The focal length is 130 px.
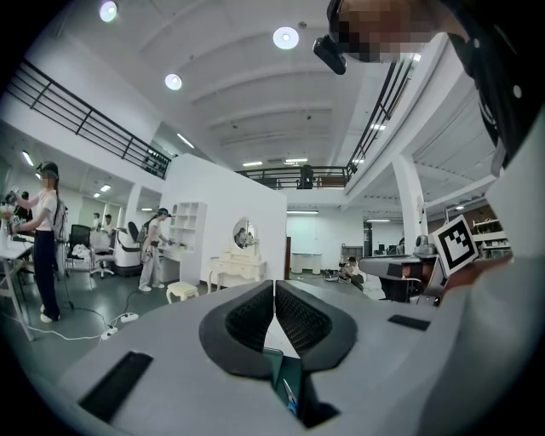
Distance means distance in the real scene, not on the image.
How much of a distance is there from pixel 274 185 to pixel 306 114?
3.218 meters

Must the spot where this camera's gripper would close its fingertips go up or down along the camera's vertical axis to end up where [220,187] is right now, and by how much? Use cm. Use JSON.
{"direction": "up", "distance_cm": 73.1}

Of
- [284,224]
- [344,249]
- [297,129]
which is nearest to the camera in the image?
[284,224]

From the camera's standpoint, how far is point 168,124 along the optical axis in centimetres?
321.2

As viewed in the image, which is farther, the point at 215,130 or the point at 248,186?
the point at 215,130

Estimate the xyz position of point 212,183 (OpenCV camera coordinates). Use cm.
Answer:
(-146.5, -81.2, 289.5)

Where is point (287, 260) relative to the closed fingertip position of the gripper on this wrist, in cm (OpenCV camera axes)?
(41.5, 121.9, 353.9)

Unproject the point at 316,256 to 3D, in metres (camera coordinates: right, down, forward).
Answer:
(1.528, 1.408, 4.297)

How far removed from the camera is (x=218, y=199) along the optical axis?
2776mm

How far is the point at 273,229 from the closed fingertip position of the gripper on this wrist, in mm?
2320

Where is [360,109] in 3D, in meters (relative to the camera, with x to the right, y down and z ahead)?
(3.134, -3.857, 3.248)

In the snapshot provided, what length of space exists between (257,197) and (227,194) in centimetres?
71.2

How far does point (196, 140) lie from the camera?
4508 millimetres

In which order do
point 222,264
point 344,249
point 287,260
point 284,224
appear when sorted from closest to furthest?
point 222,264 → point 284,224 → point 287,260 → point 344,249

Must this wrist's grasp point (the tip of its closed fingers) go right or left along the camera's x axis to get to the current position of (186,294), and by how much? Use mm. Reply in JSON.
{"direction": "left", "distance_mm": 1098}

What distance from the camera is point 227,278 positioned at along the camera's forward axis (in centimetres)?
241.6

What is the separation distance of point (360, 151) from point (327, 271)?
3778mm

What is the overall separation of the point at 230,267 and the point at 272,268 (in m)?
0.774

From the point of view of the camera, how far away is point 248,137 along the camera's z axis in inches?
220.89

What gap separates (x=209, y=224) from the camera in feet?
8.882

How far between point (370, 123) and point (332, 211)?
10.553ft

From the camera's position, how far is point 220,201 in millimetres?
2758

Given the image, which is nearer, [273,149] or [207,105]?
[207,105]

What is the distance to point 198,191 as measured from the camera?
2.943m

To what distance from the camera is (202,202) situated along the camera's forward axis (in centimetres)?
270.9

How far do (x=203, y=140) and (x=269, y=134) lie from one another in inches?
119.14

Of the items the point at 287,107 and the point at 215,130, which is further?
the point at 215,130
